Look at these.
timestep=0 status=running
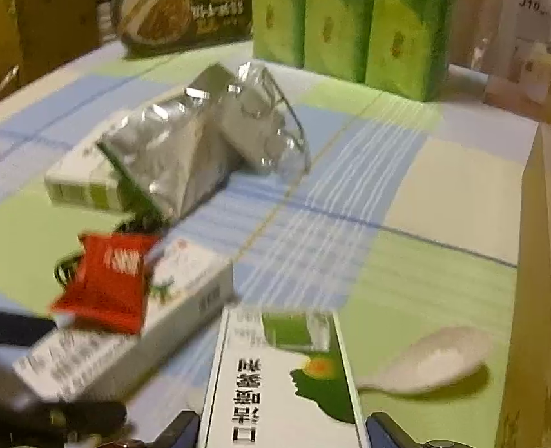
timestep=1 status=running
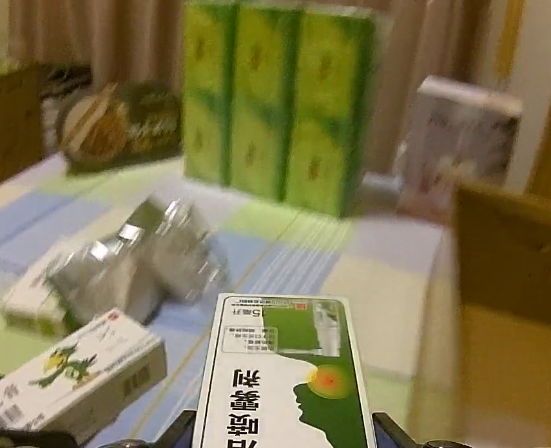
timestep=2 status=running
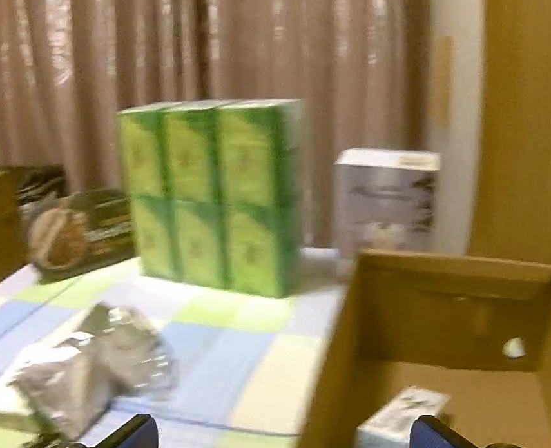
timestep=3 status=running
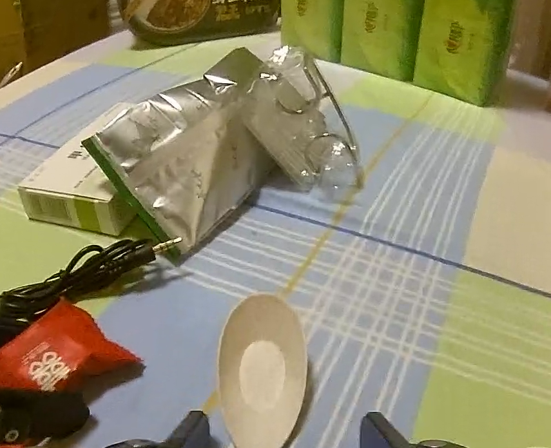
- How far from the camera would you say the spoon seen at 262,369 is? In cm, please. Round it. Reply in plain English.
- The range from the camera to the spoon seen at 262,369 is 17 cm.
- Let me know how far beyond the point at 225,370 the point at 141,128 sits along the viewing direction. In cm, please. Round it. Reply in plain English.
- The point at 141,128 is farther from the camera than the point at 225,370 by 7 cm.
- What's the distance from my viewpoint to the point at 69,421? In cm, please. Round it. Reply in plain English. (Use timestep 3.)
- The range from the camera to the point at 69,421 is 15 cm.
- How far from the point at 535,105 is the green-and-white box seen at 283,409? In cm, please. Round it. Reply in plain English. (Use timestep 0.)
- The straight-line distance between the green-and-white box seen at 283,409 and the point at 535,105 is 54 cm.
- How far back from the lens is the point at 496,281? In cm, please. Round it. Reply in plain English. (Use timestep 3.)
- The range from the camera to the point at 496,281 is 24 cm.
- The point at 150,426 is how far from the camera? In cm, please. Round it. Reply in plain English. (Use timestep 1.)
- The point at 150,426 appears at a camera distance of 30 cm.
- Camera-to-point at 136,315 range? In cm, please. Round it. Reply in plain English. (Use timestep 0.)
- The camera's distance to the point at 136,315 comes out to 22 cm.
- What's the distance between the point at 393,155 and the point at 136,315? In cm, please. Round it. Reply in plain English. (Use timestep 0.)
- In the real scene, the point at 393,155 and the point at 136,315 are separated by 29 cm, point to point.
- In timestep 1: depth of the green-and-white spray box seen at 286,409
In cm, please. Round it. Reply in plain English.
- The estimated depth of the green-and-white spray box seen at 286,409 from the camera is 13 cm.
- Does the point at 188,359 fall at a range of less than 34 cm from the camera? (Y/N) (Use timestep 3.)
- Y
